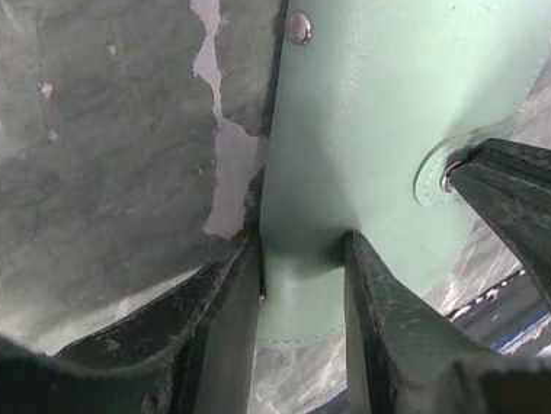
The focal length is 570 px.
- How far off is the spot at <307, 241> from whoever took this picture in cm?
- Roughly 14.1cm
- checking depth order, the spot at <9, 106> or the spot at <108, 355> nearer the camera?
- The spot at <108, 355>
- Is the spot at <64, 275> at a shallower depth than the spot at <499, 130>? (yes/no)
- Yes
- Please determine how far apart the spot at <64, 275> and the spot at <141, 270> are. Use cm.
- Roughly 1.8cm
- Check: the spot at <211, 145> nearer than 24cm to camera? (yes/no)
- Yes
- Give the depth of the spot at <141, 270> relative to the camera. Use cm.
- Roughly 14.0cm
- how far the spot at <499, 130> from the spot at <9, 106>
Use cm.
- Roughly 11.8cm
